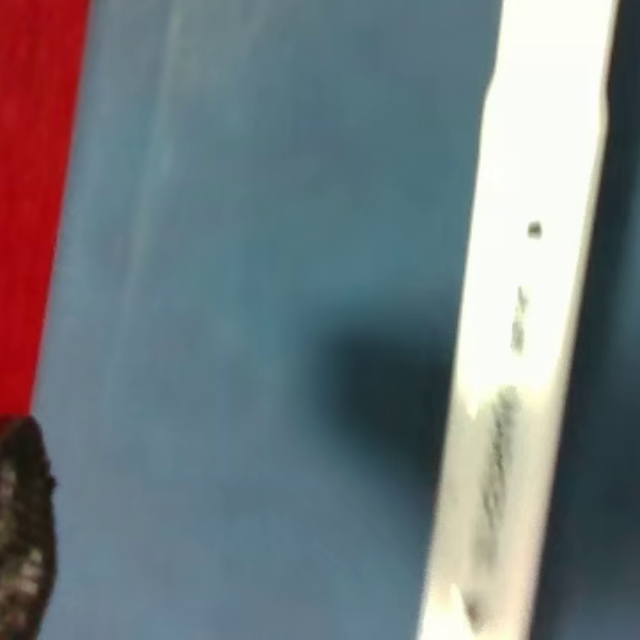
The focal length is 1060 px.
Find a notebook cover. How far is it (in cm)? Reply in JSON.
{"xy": [279, 144], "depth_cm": 15.8}
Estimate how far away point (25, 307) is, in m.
0.175
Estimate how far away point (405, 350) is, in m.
0.165
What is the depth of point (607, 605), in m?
0.171
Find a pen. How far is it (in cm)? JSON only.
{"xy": [541, 250], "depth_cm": 14.1}
